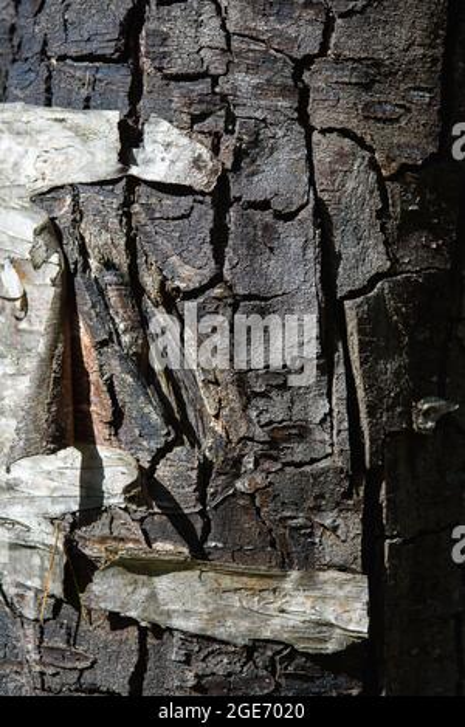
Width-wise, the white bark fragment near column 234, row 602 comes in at 1.2 inches.
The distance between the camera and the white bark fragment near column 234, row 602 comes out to 24.6 inches.
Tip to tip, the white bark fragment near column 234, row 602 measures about 4.5 inches.
